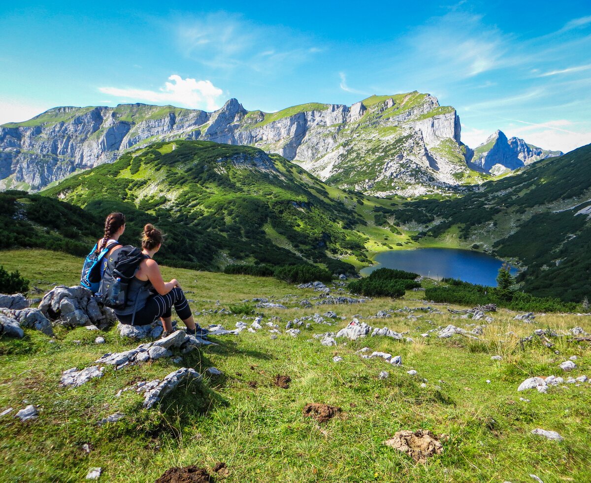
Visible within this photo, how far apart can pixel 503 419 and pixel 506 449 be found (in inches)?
36.0

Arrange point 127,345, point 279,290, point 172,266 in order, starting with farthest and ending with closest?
point 172,266
point 279,290
point 127,345

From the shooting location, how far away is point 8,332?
561 centimetres

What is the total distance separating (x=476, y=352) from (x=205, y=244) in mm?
52148

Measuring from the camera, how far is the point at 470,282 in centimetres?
6894

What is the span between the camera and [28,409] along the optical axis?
352 cm

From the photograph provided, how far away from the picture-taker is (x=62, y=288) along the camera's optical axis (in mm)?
7570

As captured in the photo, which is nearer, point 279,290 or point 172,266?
point 279,290

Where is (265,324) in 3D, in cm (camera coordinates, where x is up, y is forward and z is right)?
(-396, 1295, -142)

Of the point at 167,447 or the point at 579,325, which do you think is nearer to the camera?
the point at 167,447

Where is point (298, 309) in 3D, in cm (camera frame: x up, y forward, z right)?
(-464, 1844, 18)

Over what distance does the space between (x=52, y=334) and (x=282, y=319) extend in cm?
1030

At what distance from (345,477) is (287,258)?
60216mm

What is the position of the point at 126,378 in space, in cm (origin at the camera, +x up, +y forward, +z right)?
(-234, 465, -289)

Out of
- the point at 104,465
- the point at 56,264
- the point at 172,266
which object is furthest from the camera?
the point at 172,266

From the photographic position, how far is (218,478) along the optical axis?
3.29m

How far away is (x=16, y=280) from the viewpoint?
11430 millimetres

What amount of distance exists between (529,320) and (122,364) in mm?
20241

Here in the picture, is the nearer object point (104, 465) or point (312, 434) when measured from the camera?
point (104, 465)

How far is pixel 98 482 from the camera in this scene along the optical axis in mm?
3016

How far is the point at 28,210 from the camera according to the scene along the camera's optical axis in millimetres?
30641

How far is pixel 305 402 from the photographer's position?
4.96 meters

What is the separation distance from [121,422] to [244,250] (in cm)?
5768
